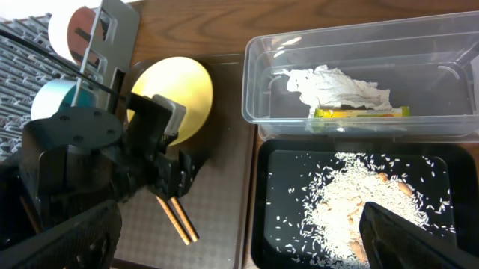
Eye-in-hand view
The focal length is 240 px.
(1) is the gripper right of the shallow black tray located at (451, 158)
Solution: no
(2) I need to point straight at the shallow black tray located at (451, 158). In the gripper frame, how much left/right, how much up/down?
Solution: To line the gripper up with the shallow black tray located at (451, 158) in its own frame, it should move 28.9 centimetres to the right and 9.5 centimetres down.
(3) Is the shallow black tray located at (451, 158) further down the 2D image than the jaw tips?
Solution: No.
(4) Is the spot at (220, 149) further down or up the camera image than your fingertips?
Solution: The spot at (220, 149) is further up in the camera image.
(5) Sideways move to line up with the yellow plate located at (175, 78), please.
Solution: I'd say 12.9 centimetres to the left.
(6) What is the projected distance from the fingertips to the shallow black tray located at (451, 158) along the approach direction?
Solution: The shallow black tray located at (451, 158) is 21.3 centimetres ahead.
